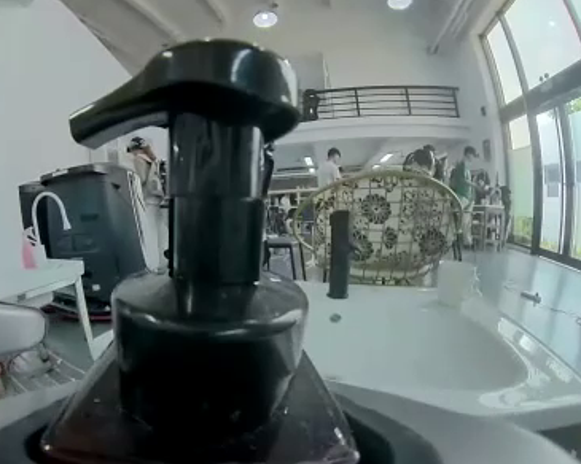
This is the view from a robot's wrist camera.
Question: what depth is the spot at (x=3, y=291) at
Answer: 388 mm

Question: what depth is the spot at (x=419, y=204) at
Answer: 621 mm

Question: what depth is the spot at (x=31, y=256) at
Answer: 672 mm

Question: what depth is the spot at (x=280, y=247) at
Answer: 1780 mm

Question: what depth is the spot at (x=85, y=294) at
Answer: 1078 mm

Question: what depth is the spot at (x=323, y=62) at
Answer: 5408 mm

